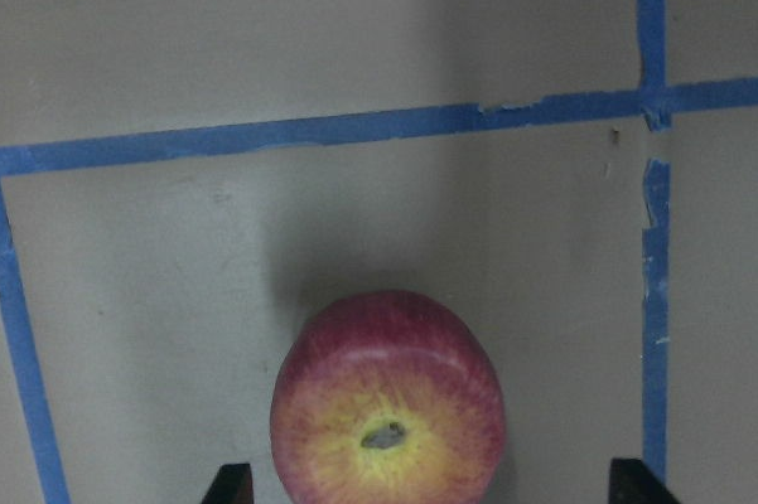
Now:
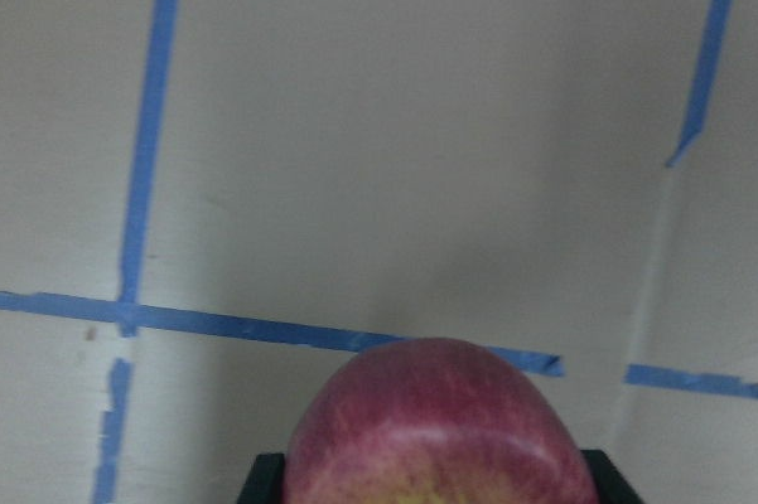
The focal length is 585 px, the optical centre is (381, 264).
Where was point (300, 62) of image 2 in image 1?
out of view
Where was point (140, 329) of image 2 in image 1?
[674, 117]
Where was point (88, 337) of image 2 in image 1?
[614, 140]
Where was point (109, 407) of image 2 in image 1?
[648, 223]
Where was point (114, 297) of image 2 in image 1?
[637, 84]
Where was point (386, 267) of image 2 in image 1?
out of view
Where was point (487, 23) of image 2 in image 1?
out of view
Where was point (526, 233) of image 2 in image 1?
out of view
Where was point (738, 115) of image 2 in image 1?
out of view
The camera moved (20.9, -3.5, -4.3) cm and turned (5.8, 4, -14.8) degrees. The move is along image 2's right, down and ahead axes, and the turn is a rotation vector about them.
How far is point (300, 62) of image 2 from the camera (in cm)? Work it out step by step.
Same point in image 1: out of view, so can't triangulate
Depth ≈ 25.8 cm
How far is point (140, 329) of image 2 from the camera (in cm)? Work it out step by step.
Same point in image 1: (674, 117)
Lens distortion: small
Without the rotation = (674, 117) rotated by (-5.8, -4, 14.8) degrees = (640, 252)
Disparity in x = 640 - 140 = 500 px
Pixels from centre = 640 - 381 = 259 px
Depth = (focal length * move right - pixels from centre * move ahead) / disparity = (585 * 20.9 - 259 * (-4.3)) / 500 = (12226.5 - (-1113.7)) / 500 = 13340.2 / 500 = 26.7 cm
